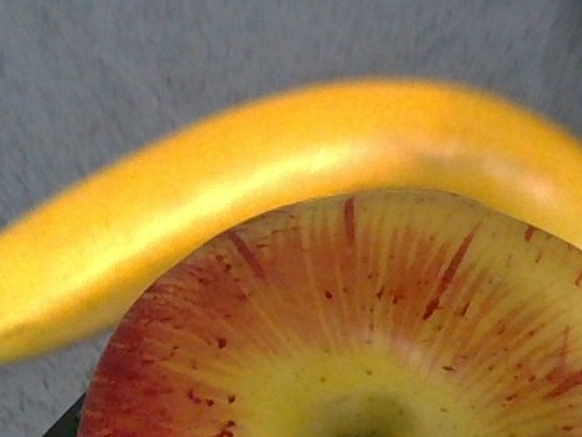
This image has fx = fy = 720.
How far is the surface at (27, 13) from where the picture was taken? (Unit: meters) 0.293 m.
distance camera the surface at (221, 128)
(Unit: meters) 0.199 m.
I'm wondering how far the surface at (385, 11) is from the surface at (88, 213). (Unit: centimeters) 13.4 cm.
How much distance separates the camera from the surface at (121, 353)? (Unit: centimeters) 7.2 cm.
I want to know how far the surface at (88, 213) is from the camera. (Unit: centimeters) 19.4 cm.
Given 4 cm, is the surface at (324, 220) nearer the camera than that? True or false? False.
